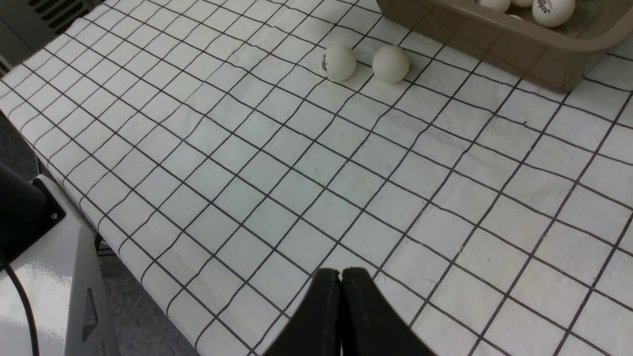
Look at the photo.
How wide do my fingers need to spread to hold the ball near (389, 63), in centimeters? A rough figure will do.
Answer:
about 4 centimeters
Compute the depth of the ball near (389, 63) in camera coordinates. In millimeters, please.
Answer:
about 486 millimeters
